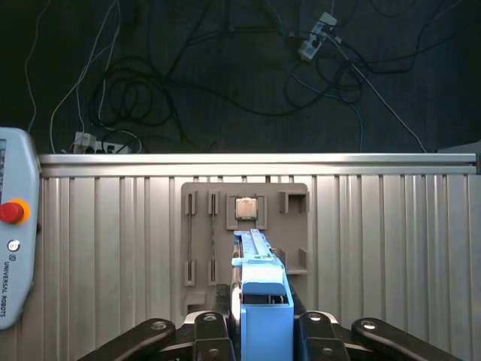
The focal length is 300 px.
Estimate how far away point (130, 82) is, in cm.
127.4
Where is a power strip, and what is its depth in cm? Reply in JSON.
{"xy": [308, 50], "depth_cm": 132.0}
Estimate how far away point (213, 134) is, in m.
1.289
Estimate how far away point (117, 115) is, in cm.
126.7
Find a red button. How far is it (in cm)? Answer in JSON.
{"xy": [10, 210], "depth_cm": 41.6}
